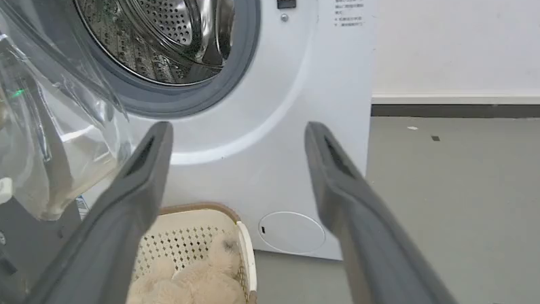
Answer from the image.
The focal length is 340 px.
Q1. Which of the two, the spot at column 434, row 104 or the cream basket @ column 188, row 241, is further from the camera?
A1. the spot at column 434, row 104

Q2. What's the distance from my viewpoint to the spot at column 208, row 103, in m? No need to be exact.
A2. 0.48 metres

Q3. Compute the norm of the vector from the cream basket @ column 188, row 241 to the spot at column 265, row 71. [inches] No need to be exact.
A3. 14 inches

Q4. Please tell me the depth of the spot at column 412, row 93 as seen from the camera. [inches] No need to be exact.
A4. 37 inches

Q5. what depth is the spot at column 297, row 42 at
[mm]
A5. 408 millimetres

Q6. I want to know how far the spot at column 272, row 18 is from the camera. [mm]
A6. 394 millimetres

